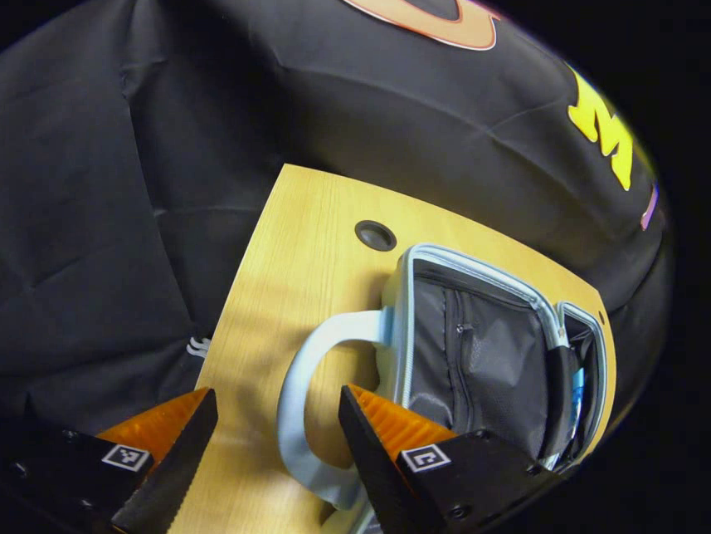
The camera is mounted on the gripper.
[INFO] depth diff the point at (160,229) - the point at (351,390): 24.4cm
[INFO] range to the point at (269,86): 28.7cm
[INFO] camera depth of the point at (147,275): 37.3cm
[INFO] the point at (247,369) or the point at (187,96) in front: the point at (247,369)
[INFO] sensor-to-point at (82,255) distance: 24.0cm
